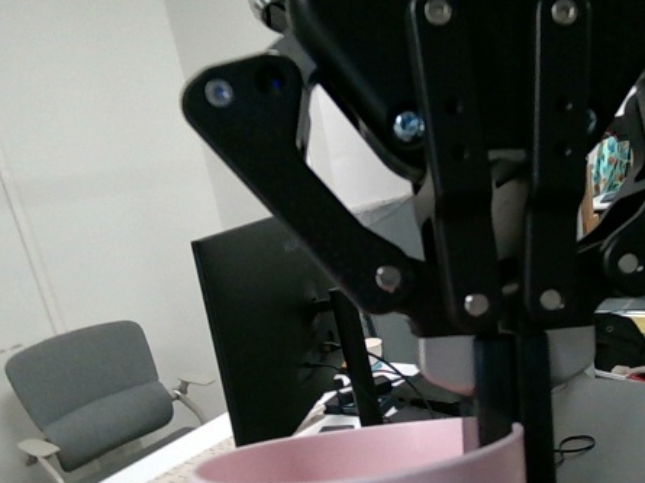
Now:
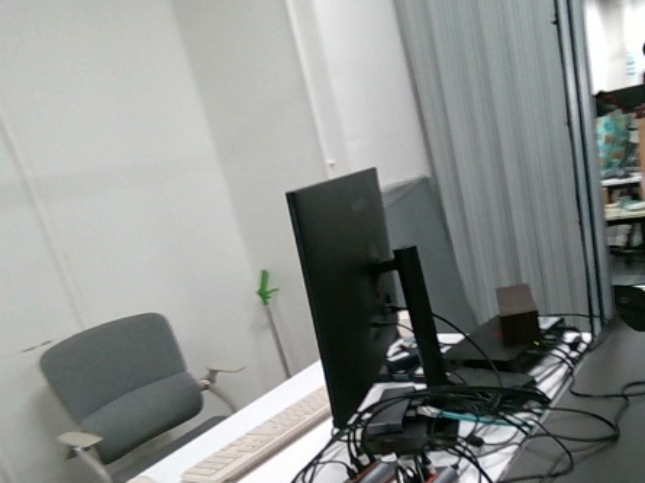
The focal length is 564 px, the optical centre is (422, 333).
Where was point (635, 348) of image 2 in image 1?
[585, 398]
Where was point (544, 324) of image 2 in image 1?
hidden
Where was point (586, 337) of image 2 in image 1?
hidden
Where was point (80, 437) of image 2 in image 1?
[39, 445]
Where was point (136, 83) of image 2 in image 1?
[126, 90]
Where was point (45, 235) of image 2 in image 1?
[22, 239]
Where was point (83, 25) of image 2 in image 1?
[73, 31]
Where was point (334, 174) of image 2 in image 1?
hidden
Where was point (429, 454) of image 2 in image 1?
out of view
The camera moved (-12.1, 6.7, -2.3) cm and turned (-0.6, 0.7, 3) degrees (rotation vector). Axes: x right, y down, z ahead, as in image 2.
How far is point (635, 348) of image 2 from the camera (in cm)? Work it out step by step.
Match in image 1: (585, 398)
Lens distortion: small
Without the rotation = (585, 398) rotated by (0.6, -0.7, -3) degrees = (580, 383)
Parallax in x = 580 - 635 = -55 px
Pixels from centre = 580 - 422 = 158 px
Depth = (focal length × move right - pixels from centre × move ahead) / parallax = (564 × (-12.1) - 158 × (-2.3)) / (-55) = (-6824.4 - (-363.4)) / (-55) = -6461 / (-55) = 117.5 cm
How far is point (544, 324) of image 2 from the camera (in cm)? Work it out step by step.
Match in image 1: hidden, so can't triangulate
Depth by eye ≈ 127.5 cm
